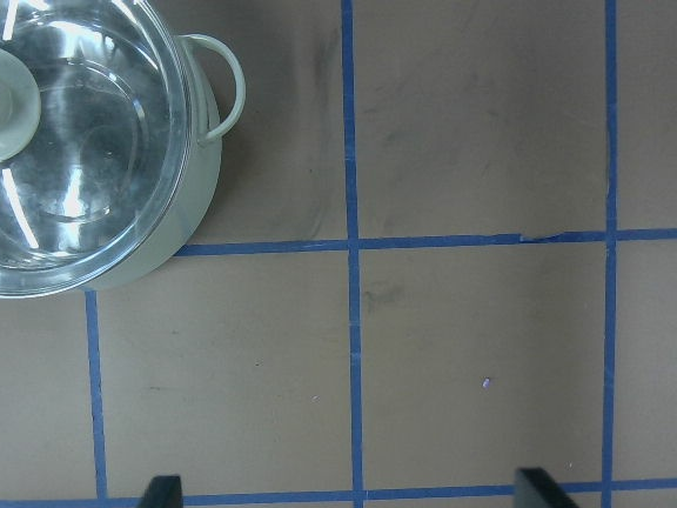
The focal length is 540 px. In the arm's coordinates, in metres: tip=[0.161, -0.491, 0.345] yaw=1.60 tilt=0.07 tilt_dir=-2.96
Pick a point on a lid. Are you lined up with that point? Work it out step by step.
Lid: pixel (57, 141)
Going straight down, the gripper lands at: (322, 335)
Error right in the picture ≈ -0.189 m
Error up in the picture ≈ 0.155 m
Picture right, in the arm's axes = (cos(yaw), sin(yaw)) = (cos(1.60), sin(1.60)) = (-0.029, 1.000)
Picture up, in the arm's axes = (-sin(yaw), cos(yaw)) = (-1.000, -0.029)
Move = error right × picture right + error up × picture up = -0.189 × (-0.029, 1.000) + 0.155 × (-1.000, -0.029) = (-0.150, -0.193) m
Target = tip + move = (0.161, -0.491) + (-0.150, -0.193) = (0.011, -0.684) m
Distance to move = √((-0.150)² + (-0.193)²) = 0.244 m
Lined up (within 0.02 m)? 0.244 ≥ 0.02, so no
